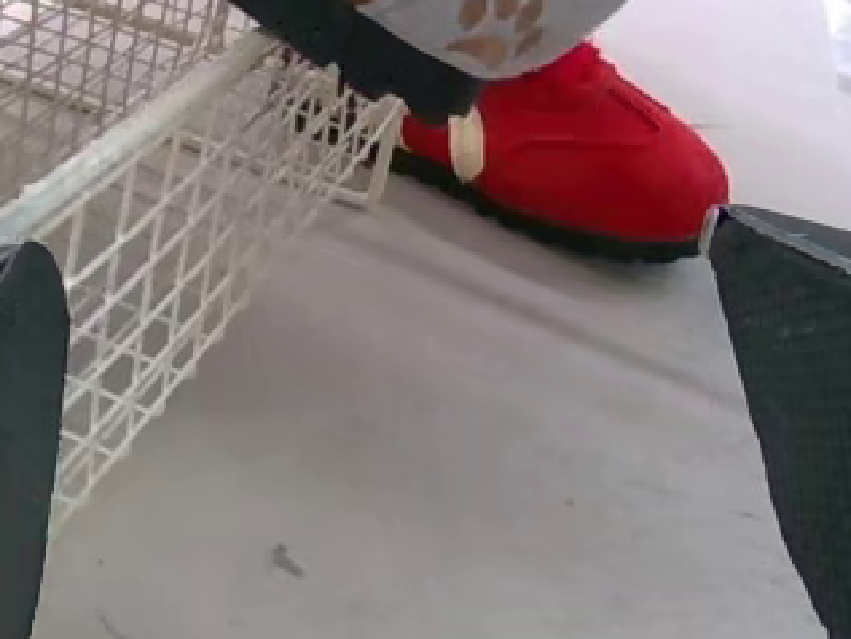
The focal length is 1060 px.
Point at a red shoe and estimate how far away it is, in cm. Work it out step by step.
Position in the image: (573, 157)
Endpoints: (530, 231), (611, 65)
Size in the image = √((611 − 530)² + (231 − 65)²) = 185 px
True size ≈ 6.2 cm
Depth = focal length × true size ÷ size in the image = 1060 × 6.2 ÷ 185 = 35.5 cm
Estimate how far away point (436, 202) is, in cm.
35.2
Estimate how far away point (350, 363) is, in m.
0.273
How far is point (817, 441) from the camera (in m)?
0.084
